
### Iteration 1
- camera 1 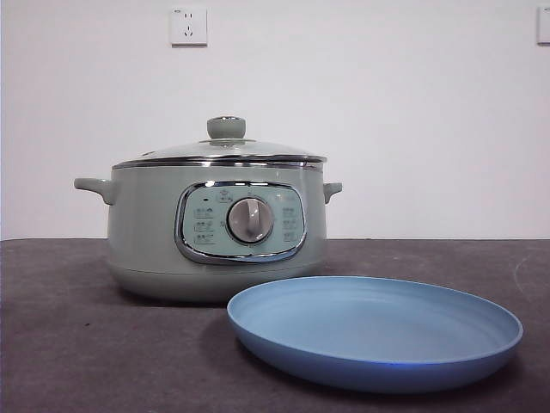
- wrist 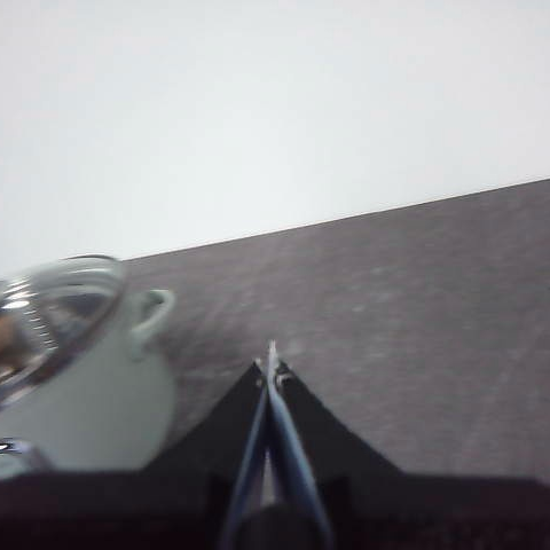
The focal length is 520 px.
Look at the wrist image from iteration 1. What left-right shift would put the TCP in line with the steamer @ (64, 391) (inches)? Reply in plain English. For the fingers to line up with the steamer @ (64, 391), the hand should shift 5.4 inches left.

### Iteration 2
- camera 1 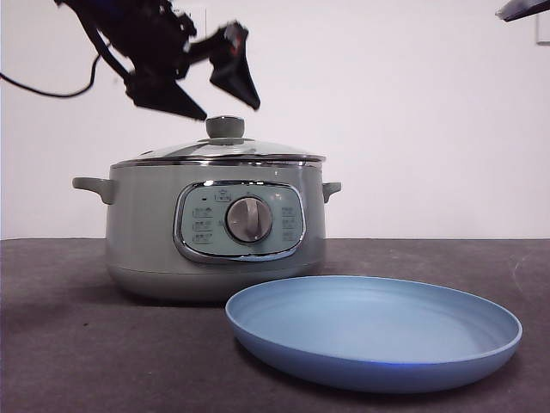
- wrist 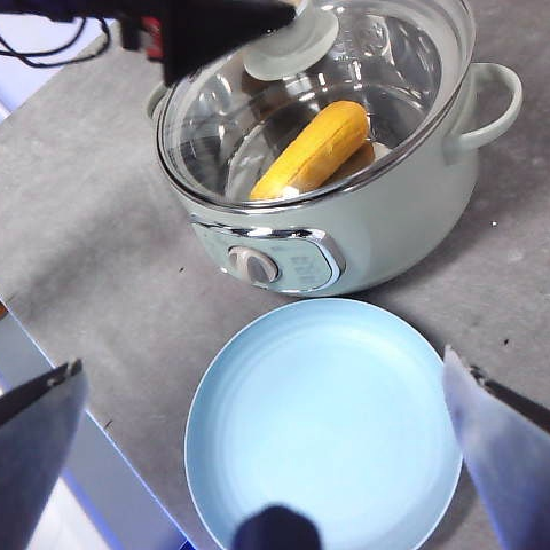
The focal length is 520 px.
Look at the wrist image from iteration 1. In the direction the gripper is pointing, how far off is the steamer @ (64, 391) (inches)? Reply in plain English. Along the gripper's pointing direction, the steamer @ (64, 391) lies ahead of the fingertips by 7.1 inches.
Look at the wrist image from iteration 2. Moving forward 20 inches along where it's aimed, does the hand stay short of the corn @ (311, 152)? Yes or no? No.
